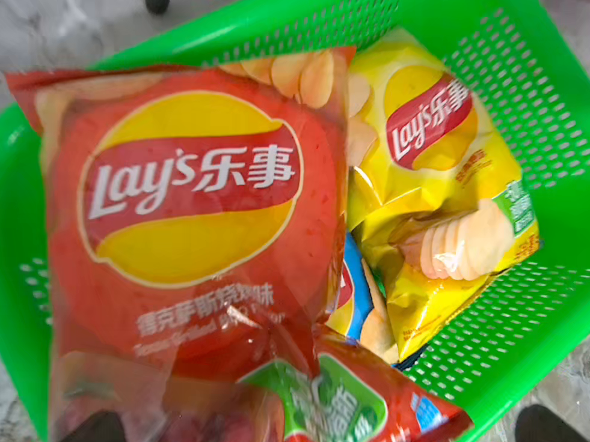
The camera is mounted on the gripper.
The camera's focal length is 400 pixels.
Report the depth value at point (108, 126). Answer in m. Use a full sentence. Point (108, 126) has a depth from the camera of 0.152m.
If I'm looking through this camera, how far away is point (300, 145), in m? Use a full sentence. From where the picture was taken, point (300, 145) is about 0.168m away.
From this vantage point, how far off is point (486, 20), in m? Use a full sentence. The distance from the camera to point (486, 20) is 0.283m.
